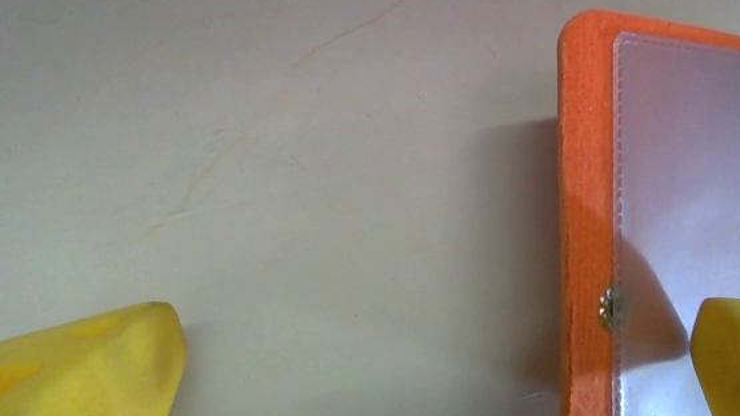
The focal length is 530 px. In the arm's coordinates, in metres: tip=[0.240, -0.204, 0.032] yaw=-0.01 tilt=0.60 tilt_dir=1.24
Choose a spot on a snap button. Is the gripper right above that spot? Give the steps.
Snap button: pixel (611, 308)
Going straight down, the gripper lands at: (419, 308)
Offset right in the image ≈ 0.026 m
Offset up in the image ≈ 0.004 m
Image right, in the arm's axes = (cos(yaw), sin(yaw)) = (cos(-0.01), sin(-0.01)) = (1.000, -0.010)
Image up, in the arm's axes = (-sin(yaw), cos(yaw)) = (0.010, 1.000)
Move = offset right · image right + offset up · image up = 0.026 · (1.000, -0.010) + 0.004 · (0.010, 1.000) = (0.026, 0.004) m
New position = tip + move = (0.240, -0.204) + (0.026, 0.004) = (0.266, -0.200) m
Length of the move = √(0.026² + 0.004²) = 0.026 m
Lined up (within 0.02 m)? 0.026 ≥ 0.02, so no
